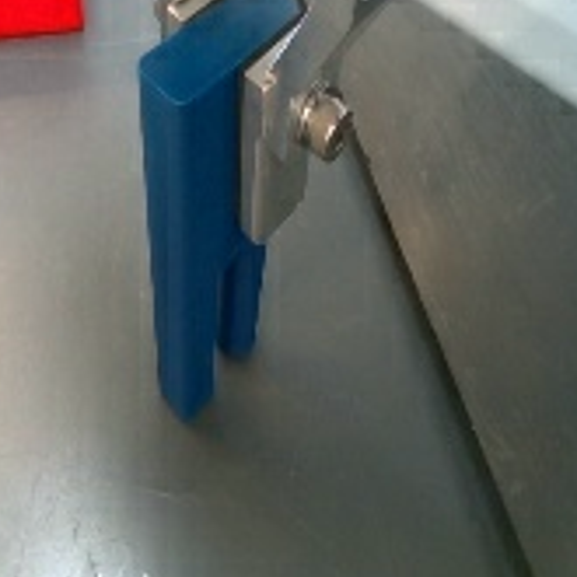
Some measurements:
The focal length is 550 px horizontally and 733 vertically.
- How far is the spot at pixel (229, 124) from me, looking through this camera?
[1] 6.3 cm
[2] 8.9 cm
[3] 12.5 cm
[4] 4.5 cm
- 3
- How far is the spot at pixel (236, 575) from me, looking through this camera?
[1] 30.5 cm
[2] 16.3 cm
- 2
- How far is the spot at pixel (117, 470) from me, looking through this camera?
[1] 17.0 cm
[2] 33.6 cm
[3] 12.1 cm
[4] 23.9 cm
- 1
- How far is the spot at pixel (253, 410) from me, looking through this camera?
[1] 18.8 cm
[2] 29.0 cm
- 1
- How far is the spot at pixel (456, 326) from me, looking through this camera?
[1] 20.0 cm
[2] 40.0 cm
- 1
